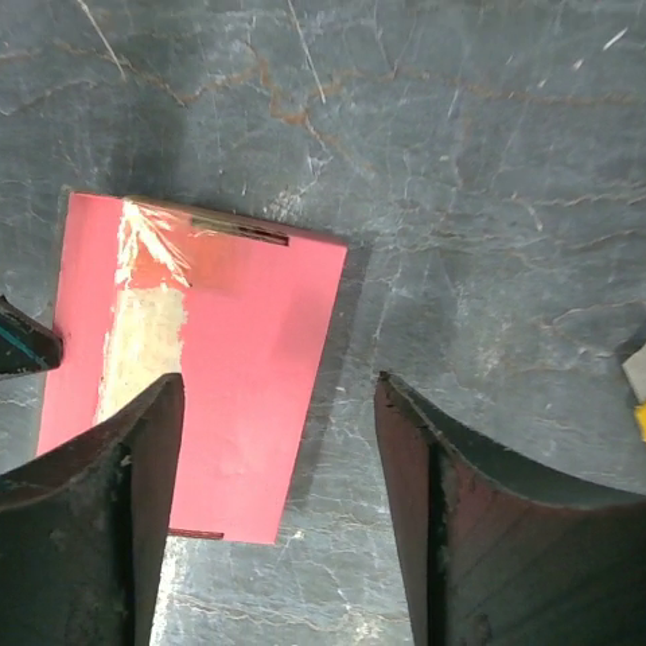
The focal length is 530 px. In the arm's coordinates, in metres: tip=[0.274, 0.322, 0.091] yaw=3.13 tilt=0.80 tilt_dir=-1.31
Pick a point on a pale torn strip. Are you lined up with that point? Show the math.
Pale torn strip: at (146, 330)
Spot straight below the gripper: (316, 355)
Error right in the picture ≈ -0.055 m
Error up in the picture ≈ 0.011 m
Picture right, in the arm's axes = (cos(yaw), sin(yaw)) = (cos(3.13), sin(3.13)) = (-1.000, 0.012)
Picture up, in the arm's axes = (-sin(yaw), cos(yaw)) = (-0.012, -1.000)
Move = error right * picture right + error up * picture up = -0.055 * (-1.000, 0.012) + 0.011 * (-0.012, -1.000) = (0.055, -0.012) m
New position = tip + move = (0.274, 0.322) + (0.055, -0.012) = (0.329, 0.310) m
Distance to move = sqrt(0.055^2 + (-0.012)^2) = 0.056 m
Lined up (within 0.02 m)? 0.056 >= 0.02, so no
